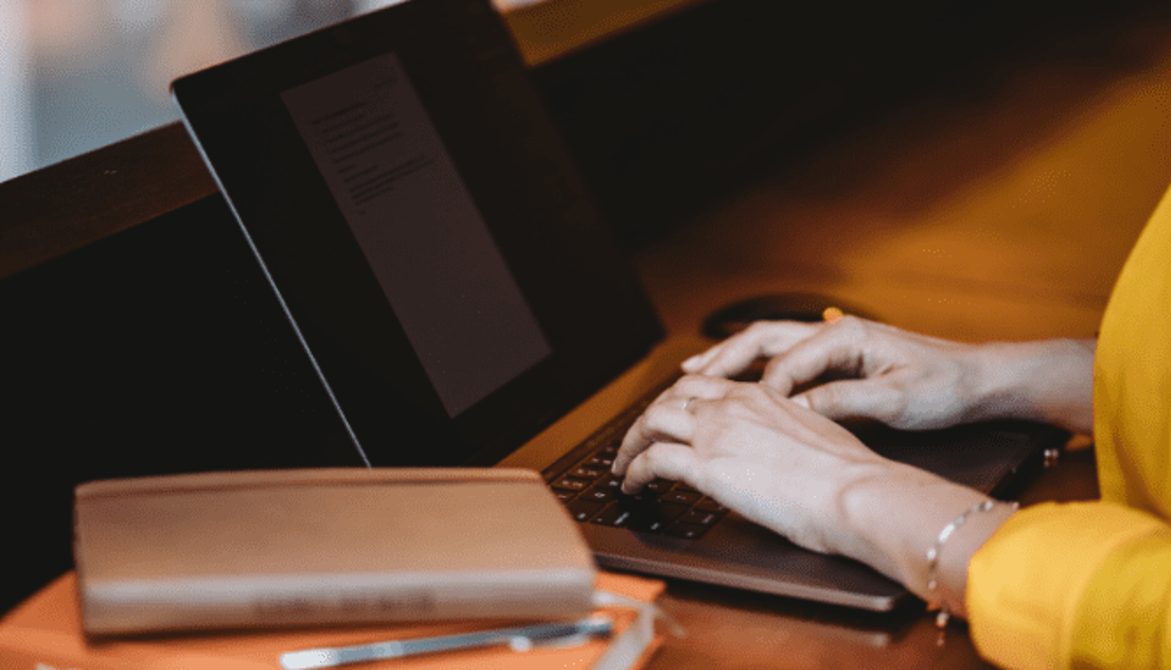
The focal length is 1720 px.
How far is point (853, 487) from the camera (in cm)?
81.6
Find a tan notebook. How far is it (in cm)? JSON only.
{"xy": [324, 551], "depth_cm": 68.3}
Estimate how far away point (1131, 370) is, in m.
0.888
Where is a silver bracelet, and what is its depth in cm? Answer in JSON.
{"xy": [934, 558], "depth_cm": 78.2}
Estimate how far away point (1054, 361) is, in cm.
96.9
